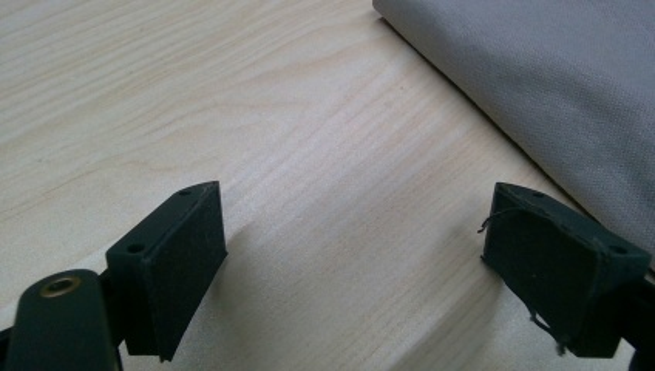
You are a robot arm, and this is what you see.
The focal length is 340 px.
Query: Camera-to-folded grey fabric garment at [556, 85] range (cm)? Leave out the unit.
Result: 10.5
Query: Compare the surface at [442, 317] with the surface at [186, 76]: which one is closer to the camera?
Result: surface at [442, 317]
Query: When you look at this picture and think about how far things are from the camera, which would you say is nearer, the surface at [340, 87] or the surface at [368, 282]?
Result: surface at [368, 282]
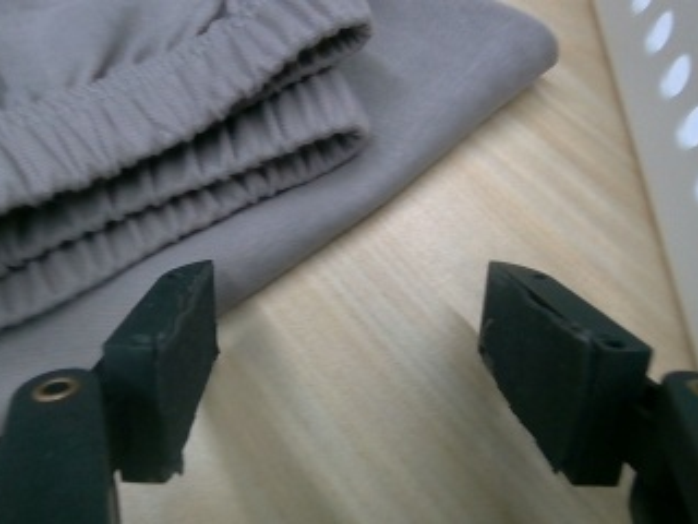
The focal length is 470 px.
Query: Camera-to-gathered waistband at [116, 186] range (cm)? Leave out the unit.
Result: 10.2
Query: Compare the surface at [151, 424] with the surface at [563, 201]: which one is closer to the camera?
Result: surface at [151, 424]
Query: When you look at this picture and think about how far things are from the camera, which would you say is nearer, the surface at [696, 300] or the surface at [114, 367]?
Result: surface at [114, 367]
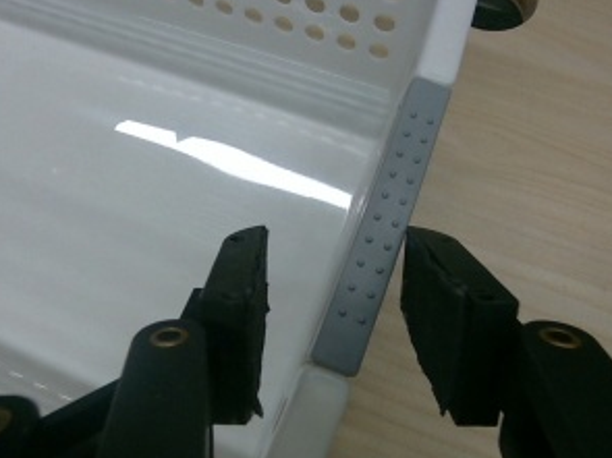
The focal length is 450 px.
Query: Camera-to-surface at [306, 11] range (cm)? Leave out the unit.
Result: 19.1
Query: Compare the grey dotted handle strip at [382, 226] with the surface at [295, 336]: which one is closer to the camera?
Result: grey dotted handle strip at [382, 226]
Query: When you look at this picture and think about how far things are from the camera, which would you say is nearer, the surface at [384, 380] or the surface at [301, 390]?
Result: surface at [301, 390]
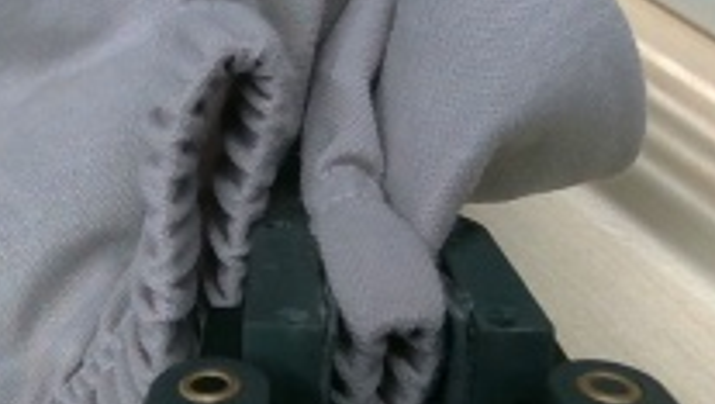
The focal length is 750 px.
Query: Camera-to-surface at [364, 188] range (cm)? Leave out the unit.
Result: 9.7
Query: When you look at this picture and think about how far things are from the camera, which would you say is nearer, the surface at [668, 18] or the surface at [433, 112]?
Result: surface at [433, 112]
